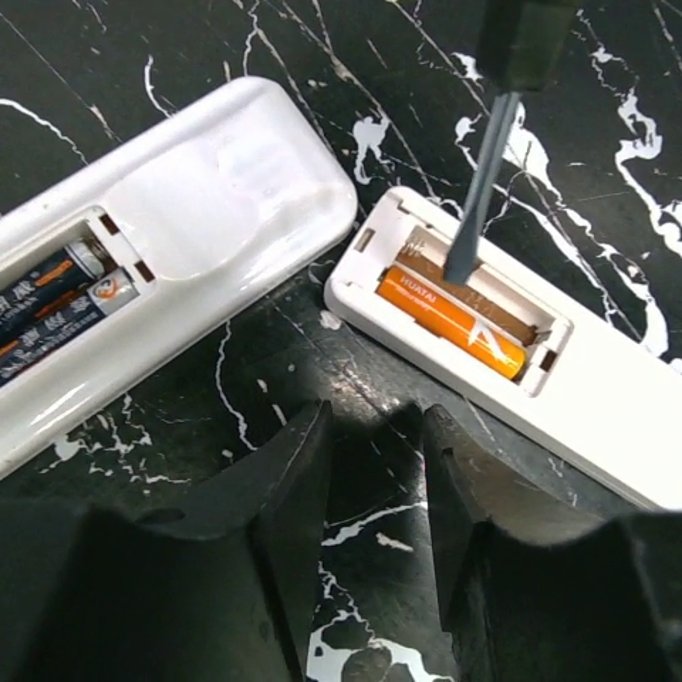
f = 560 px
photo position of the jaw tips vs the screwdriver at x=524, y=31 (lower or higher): Lower
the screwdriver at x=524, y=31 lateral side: Right
